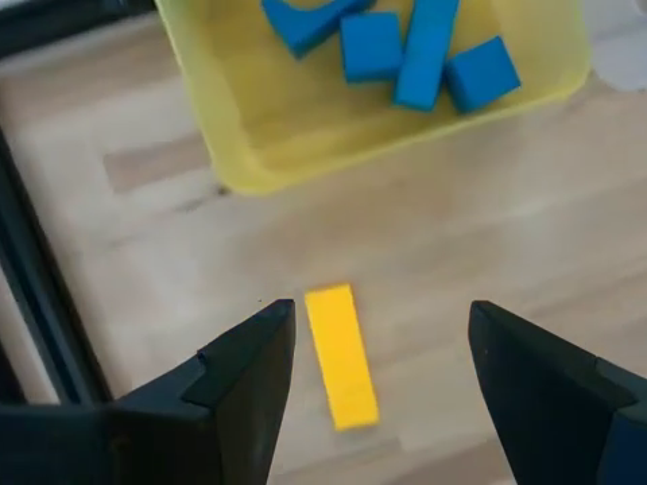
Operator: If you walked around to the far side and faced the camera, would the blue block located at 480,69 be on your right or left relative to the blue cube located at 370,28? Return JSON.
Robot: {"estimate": "left"}
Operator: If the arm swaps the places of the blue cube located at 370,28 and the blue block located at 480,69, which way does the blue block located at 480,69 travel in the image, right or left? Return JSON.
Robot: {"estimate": "left"}
